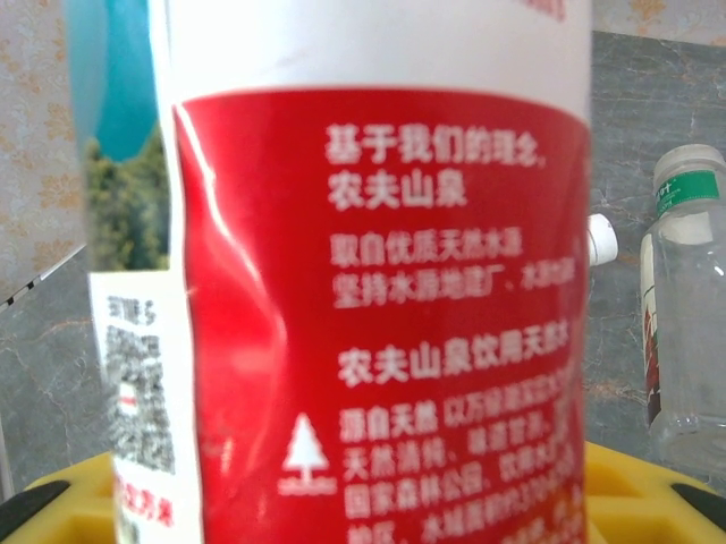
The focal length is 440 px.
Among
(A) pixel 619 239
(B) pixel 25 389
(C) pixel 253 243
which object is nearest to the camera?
(C) pixel 253 243

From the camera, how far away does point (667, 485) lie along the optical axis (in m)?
0.063

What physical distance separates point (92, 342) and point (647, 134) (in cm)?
54.5

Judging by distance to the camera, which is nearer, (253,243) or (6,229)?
(253,243)

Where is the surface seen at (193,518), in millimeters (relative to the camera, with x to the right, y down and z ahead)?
(-19, 27, 47)

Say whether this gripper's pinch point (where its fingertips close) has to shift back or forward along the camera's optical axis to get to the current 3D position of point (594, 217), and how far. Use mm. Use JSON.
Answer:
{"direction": "forward", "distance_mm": 188}

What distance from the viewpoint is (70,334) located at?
455 mm

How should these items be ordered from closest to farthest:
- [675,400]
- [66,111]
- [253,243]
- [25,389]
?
[253,243] → [675,400] → [25,389] → [66,111]

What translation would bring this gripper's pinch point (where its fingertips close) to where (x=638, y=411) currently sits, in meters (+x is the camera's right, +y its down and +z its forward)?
(0.155, 0.047, 0.158)

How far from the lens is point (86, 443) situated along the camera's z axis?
36.5cm

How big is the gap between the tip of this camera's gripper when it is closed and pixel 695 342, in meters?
0.193

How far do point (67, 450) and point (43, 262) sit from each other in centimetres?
34.9

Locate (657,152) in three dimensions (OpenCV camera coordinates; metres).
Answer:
(0.233, -0.093, 0.353)

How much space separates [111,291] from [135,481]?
22mm

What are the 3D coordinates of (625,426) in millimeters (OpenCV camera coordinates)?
(146, 90, 249)

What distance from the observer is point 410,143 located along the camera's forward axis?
47 millimetres

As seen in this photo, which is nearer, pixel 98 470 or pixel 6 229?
pixel 98 470

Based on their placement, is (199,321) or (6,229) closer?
(199,321)

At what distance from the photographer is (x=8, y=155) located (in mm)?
528

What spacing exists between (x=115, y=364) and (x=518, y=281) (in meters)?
0.049

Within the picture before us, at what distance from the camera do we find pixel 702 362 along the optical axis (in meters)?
0.201

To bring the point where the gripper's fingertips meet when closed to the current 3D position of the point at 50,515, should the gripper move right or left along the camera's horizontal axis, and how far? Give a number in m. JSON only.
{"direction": "left", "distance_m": 0.040}

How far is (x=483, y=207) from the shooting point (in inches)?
1.95

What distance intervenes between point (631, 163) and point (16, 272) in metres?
0.732

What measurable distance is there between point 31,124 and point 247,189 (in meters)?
0.642

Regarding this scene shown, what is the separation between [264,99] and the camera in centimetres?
4.5

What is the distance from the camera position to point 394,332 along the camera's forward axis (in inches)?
1.80
